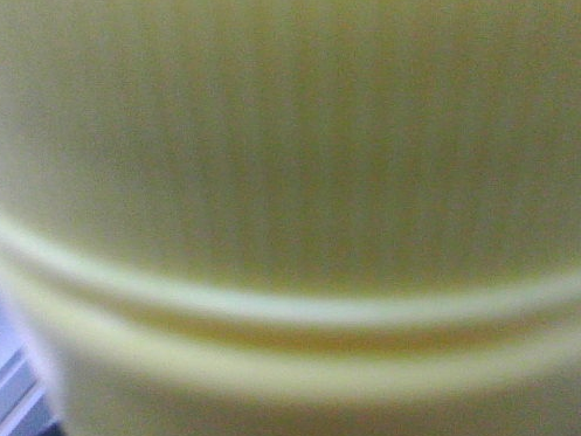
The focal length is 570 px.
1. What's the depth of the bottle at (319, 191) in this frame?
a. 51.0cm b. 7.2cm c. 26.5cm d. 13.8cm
d
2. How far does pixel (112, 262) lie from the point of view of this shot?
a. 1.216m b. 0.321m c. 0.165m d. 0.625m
c
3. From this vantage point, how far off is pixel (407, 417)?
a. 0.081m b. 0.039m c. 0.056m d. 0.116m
a
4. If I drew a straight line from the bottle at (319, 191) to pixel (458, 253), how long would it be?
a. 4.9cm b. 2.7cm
a
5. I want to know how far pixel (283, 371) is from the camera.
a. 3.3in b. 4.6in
b
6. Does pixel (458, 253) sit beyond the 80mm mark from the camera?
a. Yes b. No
a
